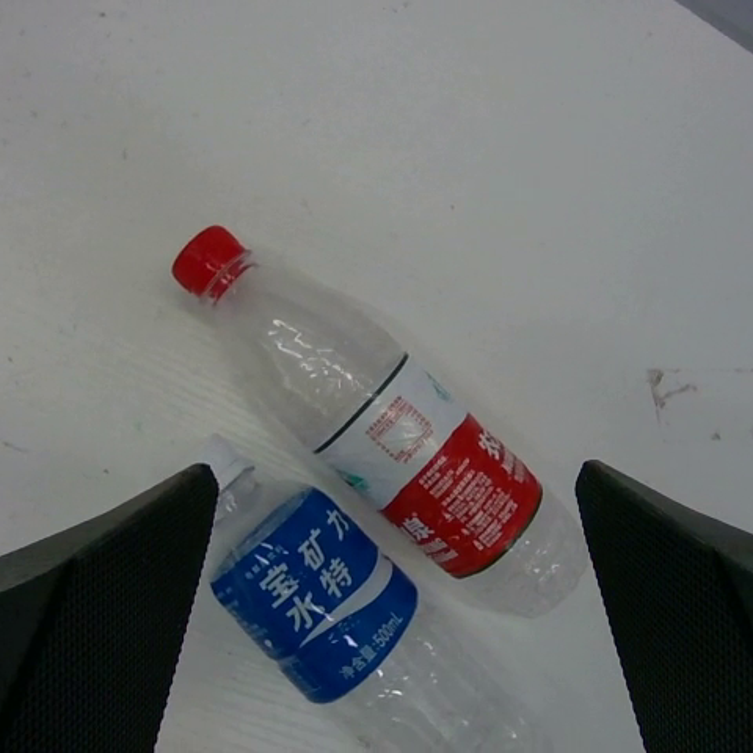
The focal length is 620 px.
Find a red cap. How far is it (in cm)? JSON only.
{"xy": [206, 267], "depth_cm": 26.1}
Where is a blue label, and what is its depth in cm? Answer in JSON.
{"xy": [311, 587], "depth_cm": 23.9}
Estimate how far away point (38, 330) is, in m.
0.28
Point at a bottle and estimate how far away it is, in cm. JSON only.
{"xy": [334, 377], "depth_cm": 25.9}
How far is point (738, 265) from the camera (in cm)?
39.9
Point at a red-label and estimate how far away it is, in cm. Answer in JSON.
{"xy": [474, 498], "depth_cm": 26.2}
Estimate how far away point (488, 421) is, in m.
0.34
